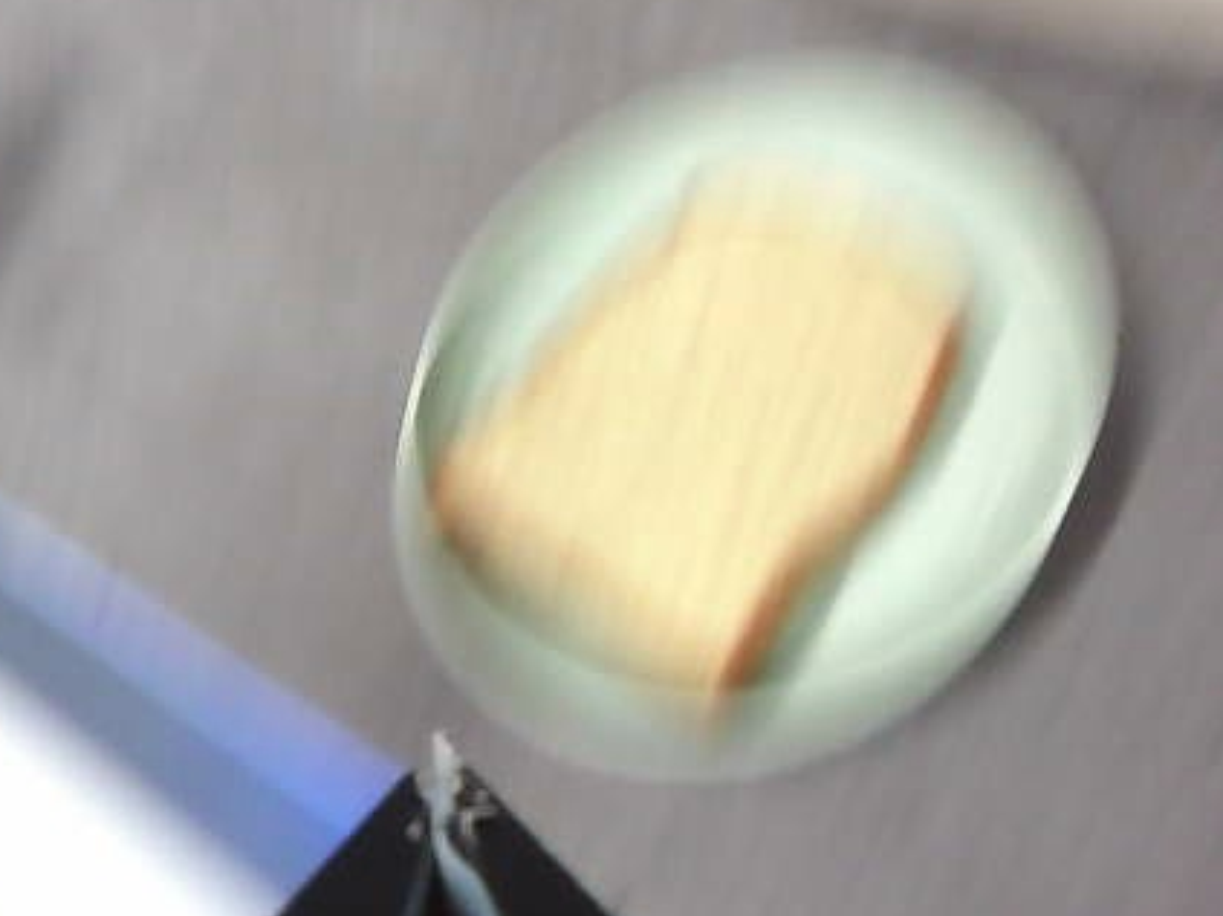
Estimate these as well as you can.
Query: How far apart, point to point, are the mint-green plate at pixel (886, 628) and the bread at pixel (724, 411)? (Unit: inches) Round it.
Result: 3 inches
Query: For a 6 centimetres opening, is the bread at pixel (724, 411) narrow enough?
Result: no
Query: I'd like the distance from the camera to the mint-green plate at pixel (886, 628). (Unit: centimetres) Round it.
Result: 35 centimetres
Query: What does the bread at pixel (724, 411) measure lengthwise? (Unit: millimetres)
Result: 159 millimetres
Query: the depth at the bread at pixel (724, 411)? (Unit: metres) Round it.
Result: 0.37 metres
